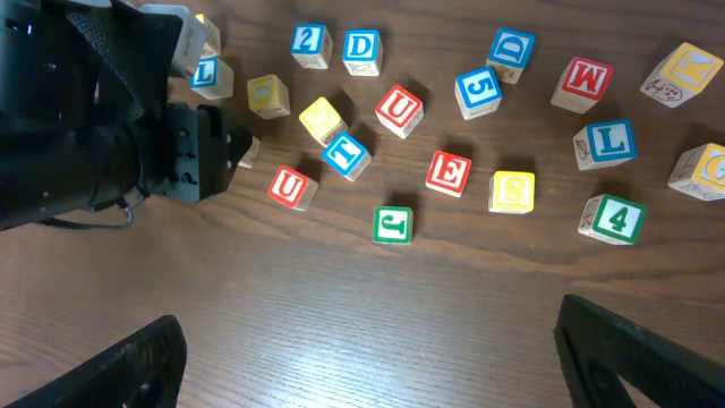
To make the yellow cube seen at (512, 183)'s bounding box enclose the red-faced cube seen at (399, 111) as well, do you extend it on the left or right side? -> left
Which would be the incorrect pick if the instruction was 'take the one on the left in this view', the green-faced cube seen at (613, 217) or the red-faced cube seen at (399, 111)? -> the green-faced cube
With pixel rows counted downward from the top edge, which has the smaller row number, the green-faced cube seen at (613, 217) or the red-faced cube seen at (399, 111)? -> the red-faced cube
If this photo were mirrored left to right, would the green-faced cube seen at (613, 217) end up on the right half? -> no
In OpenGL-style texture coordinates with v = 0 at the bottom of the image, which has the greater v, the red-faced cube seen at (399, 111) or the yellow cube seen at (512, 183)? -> the red-faced cube
